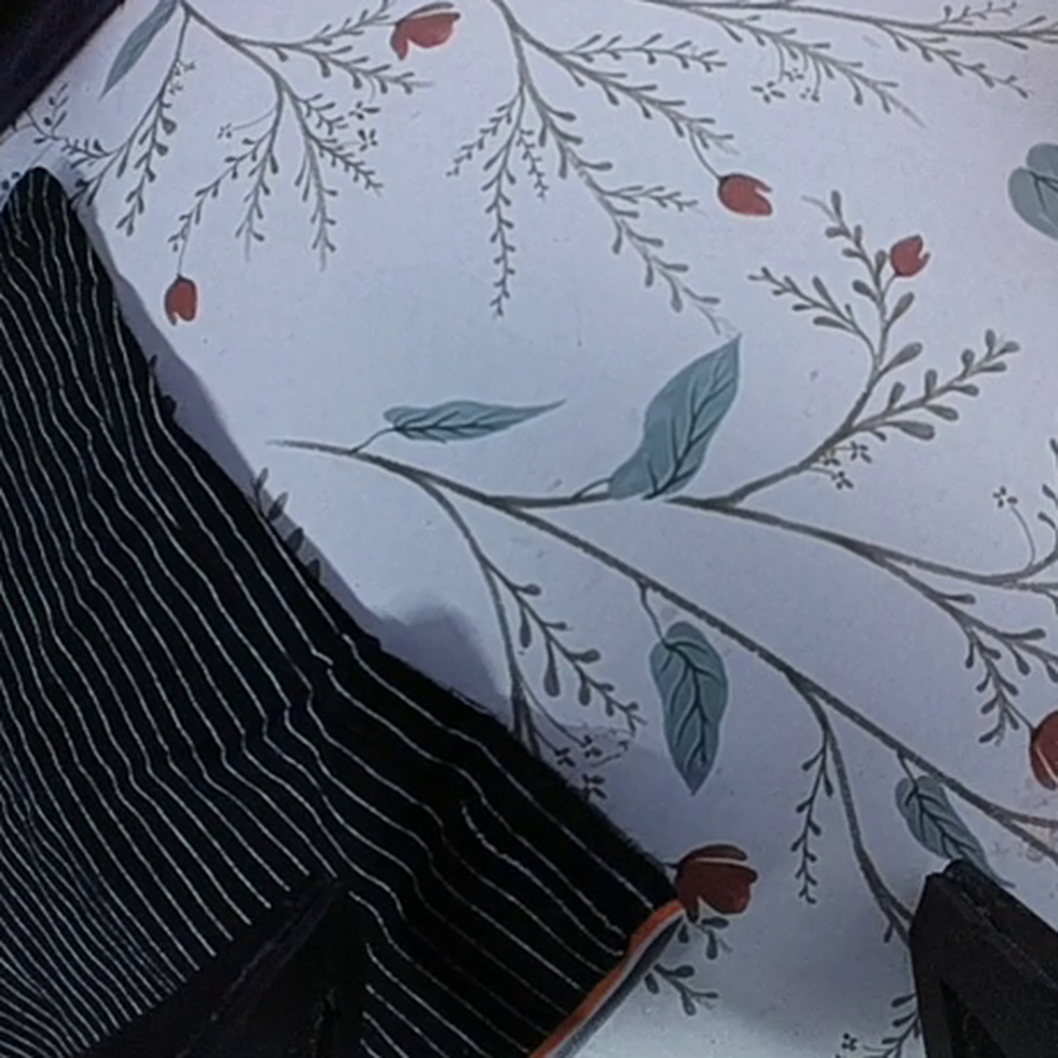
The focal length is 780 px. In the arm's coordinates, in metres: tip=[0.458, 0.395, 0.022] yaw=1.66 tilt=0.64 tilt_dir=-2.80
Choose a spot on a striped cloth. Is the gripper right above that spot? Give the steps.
Striped cloth: at (152, 733)
Where the gripper would land: (638, 915)
Error right in the picture ~ -0.087 m
Error up in the picture ~ 0.020 m
Picture right, in the arm's axes = (cos(yaw), sin(yaw)) = (cos(1.66), sin(1.66)) = (-0.089, 0.996)
Picture up, in the arm's axes = (-sin(yaw), cos(yaw)) = (-0.996, -0.089)
Move = error right * picture right + error up * picture up = -0.087 * (-0.089, 0.996) + 0.020 * (-0.996, -0.089) = (-0.012, -0.088) m
New position = tip + move = (0.458, 0.395) + (-0.012, -0.088) = (0.446, 0.307) m
Distance to move = sqrt((-0.012)**2 + (-0.088)**2) = 0.089 m
Lined up (within 0.02 m)? 0.089 >= 0.02, so no
